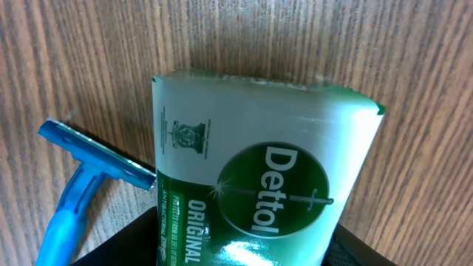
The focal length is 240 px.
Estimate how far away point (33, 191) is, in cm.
10.1
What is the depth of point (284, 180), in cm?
6.0
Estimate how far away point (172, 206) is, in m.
0.066
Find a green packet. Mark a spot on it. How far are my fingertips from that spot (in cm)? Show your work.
Where the fingertips would meet: pixel (234, 218), depth ≈ 9.5 cm
Green packet: pixel (263, 141), depth ≈ 5.8 cm
Ahead = object depth − fingertip depth = 5.8 − 9.5 = -3.7 cm
Right of the fingertips ≈ 0.7 cm
Down from the fingertips ≈ -3.2 cm
Straight-line distance = √(ahead² + right² + down²) = √((-3.7)² + 0.7² + (-3.2)²) = 4.9 cm
